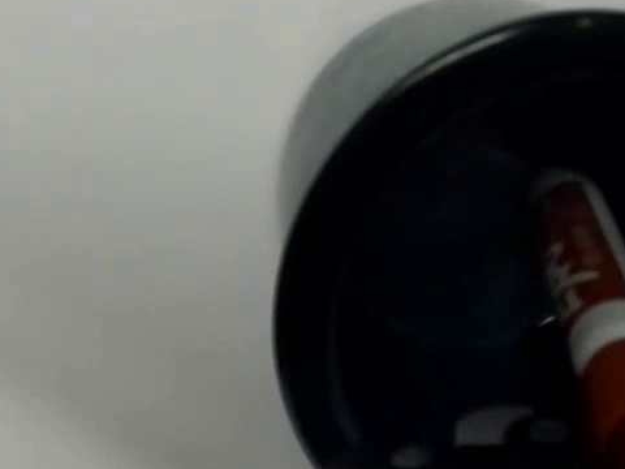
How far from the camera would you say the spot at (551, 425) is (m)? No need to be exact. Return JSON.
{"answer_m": 0.12}
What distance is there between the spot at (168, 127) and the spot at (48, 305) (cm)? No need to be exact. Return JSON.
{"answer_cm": 5}
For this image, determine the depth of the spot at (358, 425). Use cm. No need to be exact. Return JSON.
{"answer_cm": 16}
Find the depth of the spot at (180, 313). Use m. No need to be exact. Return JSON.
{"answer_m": 0.25}
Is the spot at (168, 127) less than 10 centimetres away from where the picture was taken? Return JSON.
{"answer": false}
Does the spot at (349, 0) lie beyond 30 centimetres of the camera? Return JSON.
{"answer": false}
